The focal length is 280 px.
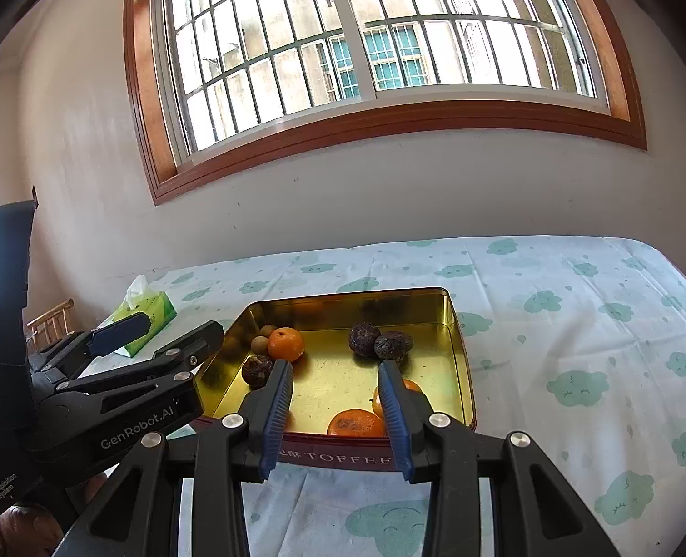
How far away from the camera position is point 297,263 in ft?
1.86

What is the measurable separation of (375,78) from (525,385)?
0.76m

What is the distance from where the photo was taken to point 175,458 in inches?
2.26

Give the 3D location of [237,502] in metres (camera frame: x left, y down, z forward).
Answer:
(0.024, 0.051, 0.045)

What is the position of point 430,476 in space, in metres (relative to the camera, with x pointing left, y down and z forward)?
(-0.025, 0.055, 0.061)

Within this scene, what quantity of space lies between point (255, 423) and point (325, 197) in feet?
2.15

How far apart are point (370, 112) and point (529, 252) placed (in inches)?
17.29

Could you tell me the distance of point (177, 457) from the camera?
5.8cm

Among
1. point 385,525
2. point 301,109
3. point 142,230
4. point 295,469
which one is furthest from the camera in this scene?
point 142,230

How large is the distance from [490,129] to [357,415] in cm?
62.1

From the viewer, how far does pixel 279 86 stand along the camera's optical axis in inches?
30.14

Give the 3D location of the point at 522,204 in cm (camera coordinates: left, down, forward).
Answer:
(-42.4, -18.0, 54.8)

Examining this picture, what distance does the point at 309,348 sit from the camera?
31.7 centimetres

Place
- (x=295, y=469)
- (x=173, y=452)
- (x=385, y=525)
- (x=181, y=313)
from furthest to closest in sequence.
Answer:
(x=181, y=313) → (x=295, y=469) → (x=385, y=525) → (x=173, y=452)

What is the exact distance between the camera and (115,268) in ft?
3.57

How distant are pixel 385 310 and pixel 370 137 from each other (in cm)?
44.4

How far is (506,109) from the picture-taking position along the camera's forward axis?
0.46 meters

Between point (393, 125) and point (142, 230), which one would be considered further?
point (142, 230)

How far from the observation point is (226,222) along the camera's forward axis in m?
0.79

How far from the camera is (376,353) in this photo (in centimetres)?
27.1

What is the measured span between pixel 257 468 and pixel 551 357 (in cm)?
28.5
